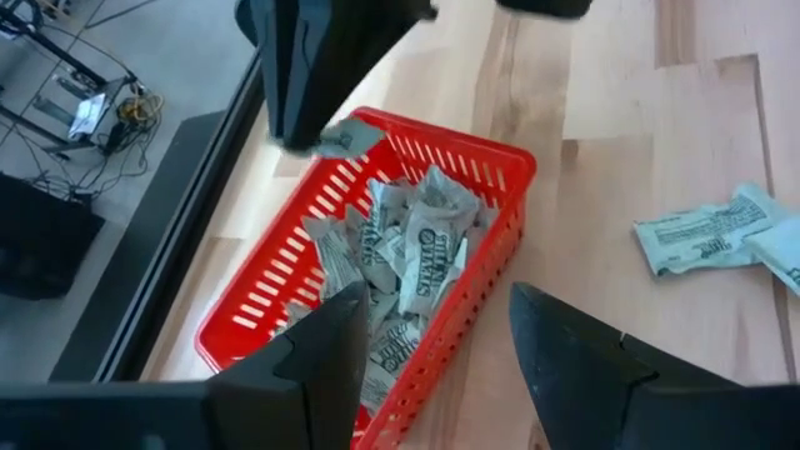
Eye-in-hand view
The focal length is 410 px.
Query: I want to touch the sachet at column 340, row 138. How should I move, in my own frame? A rough figure will do. Don't use digits.
Result: left: four centimetres, up: three centimetres, forward: ten centimetres
